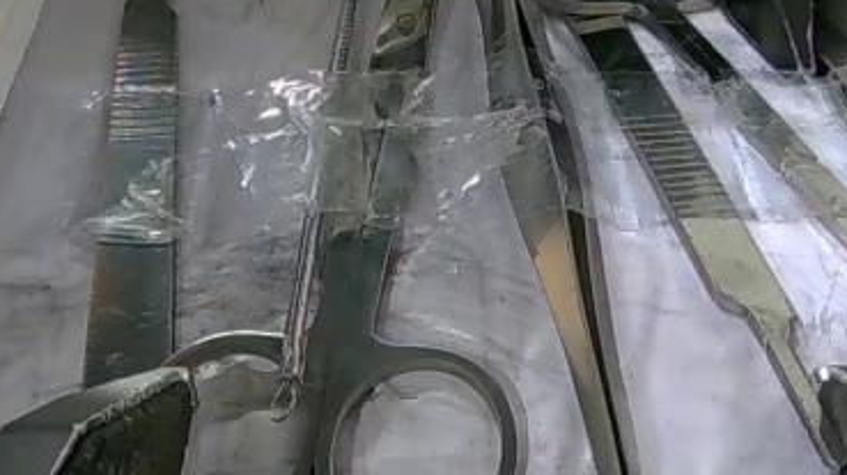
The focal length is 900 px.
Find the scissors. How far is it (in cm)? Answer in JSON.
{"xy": [350, 356], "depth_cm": 10.2}
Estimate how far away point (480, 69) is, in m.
0.136
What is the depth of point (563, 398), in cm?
10.0
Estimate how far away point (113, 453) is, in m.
0.077
